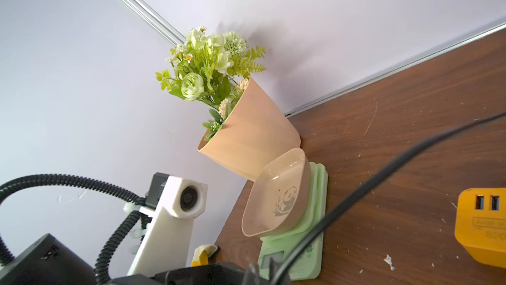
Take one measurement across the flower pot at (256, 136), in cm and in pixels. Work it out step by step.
Real size ≈ 16.5 cm
Opposite edges: (228, 169), (278, 108)
Size in the image = √((278 − 228)² + (169 − 108)²) = 79 px
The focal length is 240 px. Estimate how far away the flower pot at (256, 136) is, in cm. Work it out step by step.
Distance from the camera = focal length × real size / size in the image = 240 × 16.5 / 79 = 50.1 cm
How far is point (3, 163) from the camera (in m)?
0.499
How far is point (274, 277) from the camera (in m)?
0.076
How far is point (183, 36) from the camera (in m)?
0.709
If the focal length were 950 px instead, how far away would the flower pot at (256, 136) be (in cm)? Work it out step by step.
Distance from the camera = focal length × real size / size in the image = 950 × 16.5 / 79 = 198.4 cm
